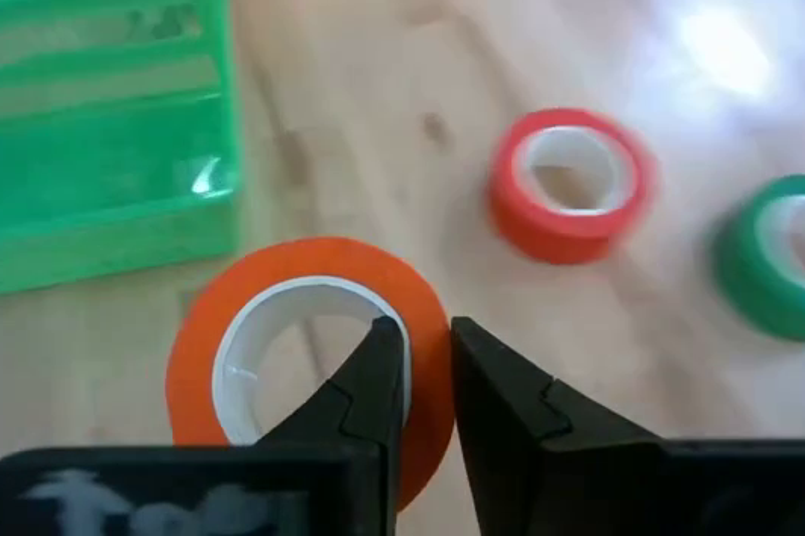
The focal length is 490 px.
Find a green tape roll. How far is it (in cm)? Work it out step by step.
Location: (795, 241)
Opposite edges: (792, 176), (792, 339)
Size in pixels = 339 - 176 = 163 px
Actual size ≈ 6.5 cm
Distance = focal length · actual size / size in pixels = 490 · 6.5 / 163 = 19.5 cm
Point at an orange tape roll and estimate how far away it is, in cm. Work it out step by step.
Location: (574, 165)
Opposite edges: (542, 259), (594, 115)
Size in pixels = √((594 - 542)² + (259 - 115)²) = 153 px
Actual size ≈ 6.4 cm
Distance = focal length · actual size / size in pixels = 490 · 6.4 / 153 = 20.5 cm
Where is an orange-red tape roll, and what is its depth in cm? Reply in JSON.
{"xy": [327, 256], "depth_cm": 12.2}
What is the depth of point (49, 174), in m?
0.219
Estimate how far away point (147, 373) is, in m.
0.182
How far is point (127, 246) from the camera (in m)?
0.166
